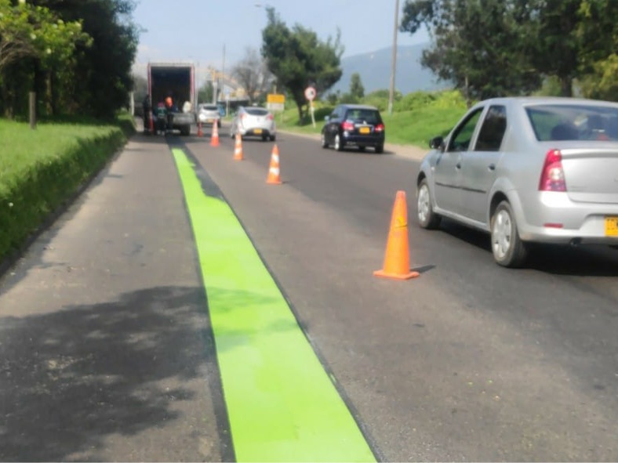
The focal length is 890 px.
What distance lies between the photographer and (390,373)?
5468mm

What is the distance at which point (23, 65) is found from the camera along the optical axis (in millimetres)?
31269

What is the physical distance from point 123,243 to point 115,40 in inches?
1100

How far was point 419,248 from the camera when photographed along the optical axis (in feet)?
33.2

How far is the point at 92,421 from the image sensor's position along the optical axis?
4.61 m

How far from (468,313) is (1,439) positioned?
151 inches

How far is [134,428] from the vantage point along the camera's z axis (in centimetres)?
454

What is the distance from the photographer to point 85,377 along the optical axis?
5298 millimetres

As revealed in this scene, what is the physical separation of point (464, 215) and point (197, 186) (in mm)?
8031

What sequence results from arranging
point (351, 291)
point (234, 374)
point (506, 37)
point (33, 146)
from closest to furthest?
point (234, 374), point (351, 291), point (33, 146), point (506, 37)

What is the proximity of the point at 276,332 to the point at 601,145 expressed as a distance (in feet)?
12.4

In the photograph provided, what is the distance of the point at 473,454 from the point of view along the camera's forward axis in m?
4.25

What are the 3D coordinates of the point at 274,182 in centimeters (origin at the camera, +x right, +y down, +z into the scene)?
(-68, -99, 1784)

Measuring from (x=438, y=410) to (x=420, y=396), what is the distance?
25 cm

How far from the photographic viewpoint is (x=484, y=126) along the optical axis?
32.5ft

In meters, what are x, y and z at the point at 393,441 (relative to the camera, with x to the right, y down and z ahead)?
(0.42, 1.04, 4.43)

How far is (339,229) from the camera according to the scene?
11.6m

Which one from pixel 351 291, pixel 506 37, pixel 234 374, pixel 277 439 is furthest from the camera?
pixel 506 37

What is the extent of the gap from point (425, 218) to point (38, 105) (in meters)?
31.3

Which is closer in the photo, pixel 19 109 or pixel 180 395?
pixel 180 395

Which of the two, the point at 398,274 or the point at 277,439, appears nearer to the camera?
the point at 277,439

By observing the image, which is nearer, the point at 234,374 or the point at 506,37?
the point at 234,374

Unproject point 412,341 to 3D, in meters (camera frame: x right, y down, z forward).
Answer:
(0.72, 0.76, 6.20)
